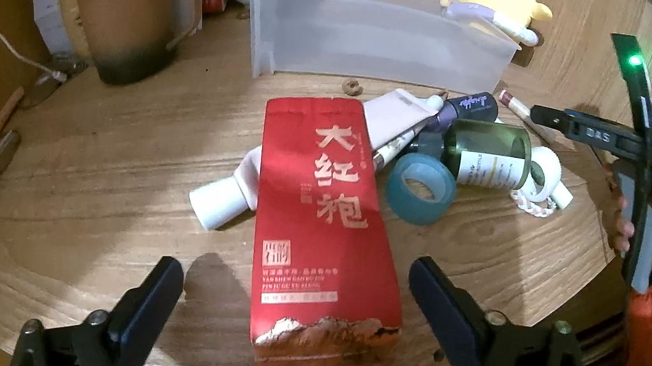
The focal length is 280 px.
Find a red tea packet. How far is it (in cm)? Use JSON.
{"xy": [324, 289], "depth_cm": 9.2}
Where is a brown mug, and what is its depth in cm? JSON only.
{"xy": [124, 2], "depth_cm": 15.5}
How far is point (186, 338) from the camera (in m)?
0.101
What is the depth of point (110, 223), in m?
0.132
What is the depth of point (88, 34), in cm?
16.8
